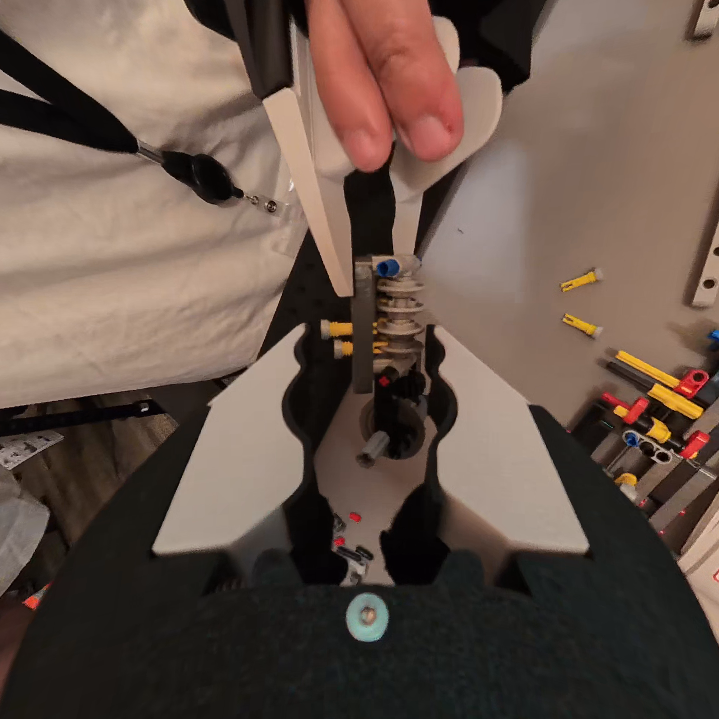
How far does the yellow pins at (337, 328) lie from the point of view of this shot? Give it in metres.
The camera is separated from the yellow pins at (337, 328) by 0.141 m.
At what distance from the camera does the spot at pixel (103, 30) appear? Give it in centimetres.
The range from the camera to the spot at pixel (103, 30) is 21.7 cm.
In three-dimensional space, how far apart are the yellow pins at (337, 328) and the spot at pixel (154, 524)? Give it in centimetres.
The yellow pins at (337, 328) and the spot at pixel (154, 524) are 9.0 cm apart.
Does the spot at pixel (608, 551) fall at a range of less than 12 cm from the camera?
Yes.
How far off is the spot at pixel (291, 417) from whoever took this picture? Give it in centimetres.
The distance from the camera to the spot at pixel (291, 417) is 9.0 cm.
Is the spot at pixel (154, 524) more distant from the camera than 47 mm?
Yes.
